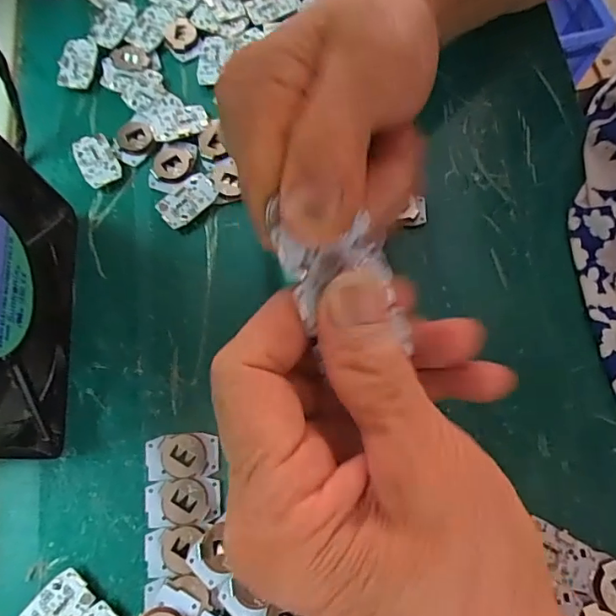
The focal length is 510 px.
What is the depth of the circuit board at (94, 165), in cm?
25.6
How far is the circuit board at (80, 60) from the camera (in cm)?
27.2
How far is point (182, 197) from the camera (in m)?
0.25
